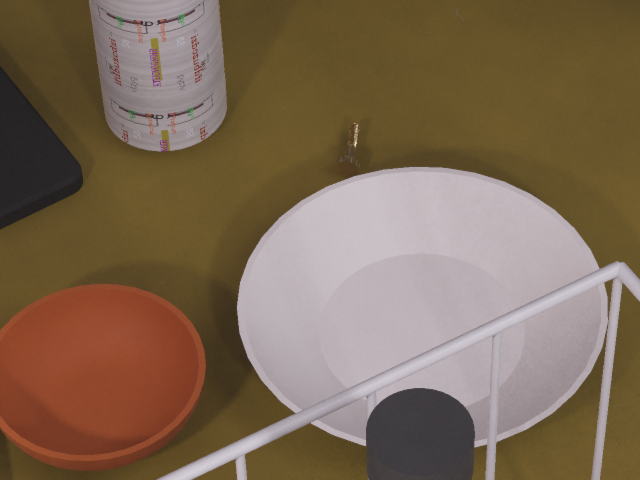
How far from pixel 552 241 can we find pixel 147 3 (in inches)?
8.44

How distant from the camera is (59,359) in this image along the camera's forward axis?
1.02m

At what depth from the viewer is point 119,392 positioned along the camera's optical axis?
1009mm

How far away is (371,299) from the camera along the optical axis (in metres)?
1.04

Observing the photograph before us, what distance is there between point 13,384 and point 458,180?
22.8 cm

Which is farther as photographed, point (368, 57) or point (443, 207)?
point (368, 57)

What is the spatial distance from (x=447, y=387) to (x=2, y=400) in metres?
0.20

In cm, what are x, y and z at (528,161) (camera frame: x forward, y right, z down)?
(110.0, 10.1, -3.8)

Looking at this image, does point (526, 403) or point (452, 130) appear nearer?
point (526, 403)

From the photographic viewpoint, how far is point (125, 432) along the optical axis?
3.262ft

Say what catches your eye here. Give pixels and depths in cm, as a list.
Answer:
- bowl (98, 376): 101.5 cm

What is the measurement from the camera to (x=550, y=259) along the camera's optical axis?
40.84 inches

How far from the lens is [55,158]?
1.09m

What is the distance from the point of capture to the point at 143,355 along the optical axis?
1018mm

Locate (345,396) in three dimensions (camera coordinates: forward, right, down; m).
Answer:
(0.732, 0.008, 0.051)

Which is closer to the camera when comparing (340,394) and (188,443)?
(340,394)

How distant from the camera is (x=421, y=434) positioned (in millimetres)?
623

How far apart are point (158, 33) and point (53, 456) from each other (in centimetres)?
21.0
